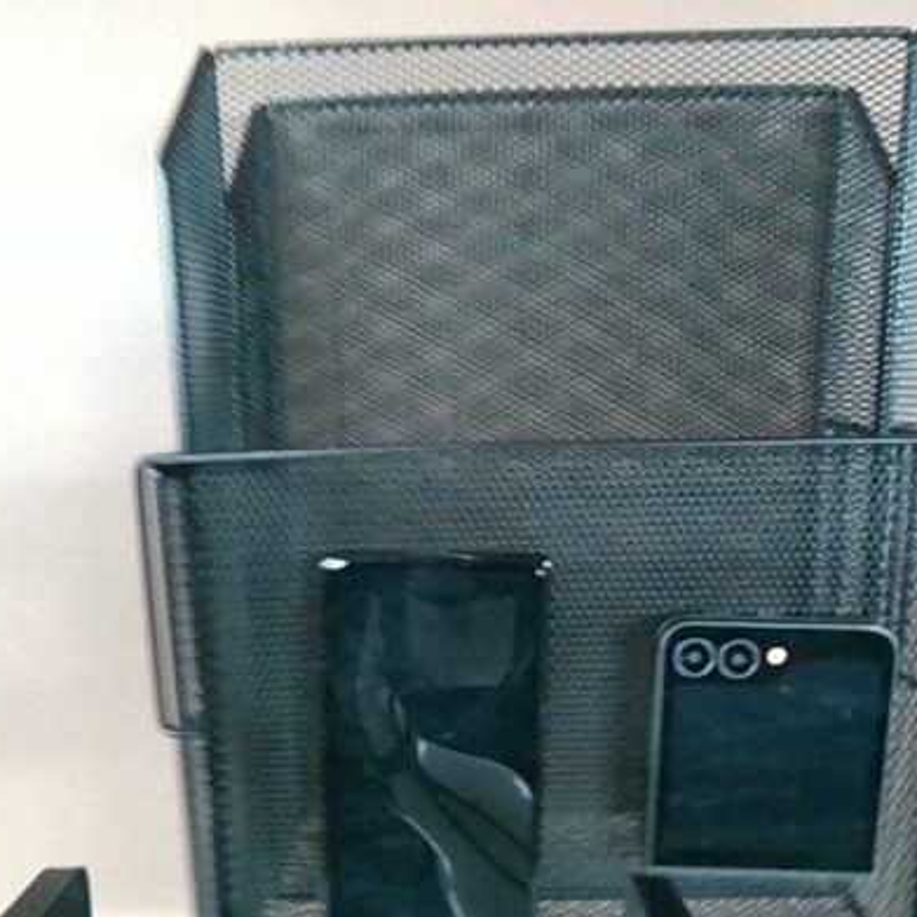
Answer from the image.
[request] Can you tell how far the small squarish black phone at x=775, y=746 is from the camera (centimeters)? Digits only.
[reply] 27.9
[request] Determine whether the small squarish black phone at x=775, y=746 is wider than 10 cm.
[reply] Nope
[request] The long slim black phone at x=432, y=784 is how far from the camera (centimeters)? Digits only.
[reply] 28.7
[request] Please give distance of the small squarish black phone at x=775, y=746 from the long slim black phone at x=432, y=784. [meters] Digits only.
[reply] 0.107
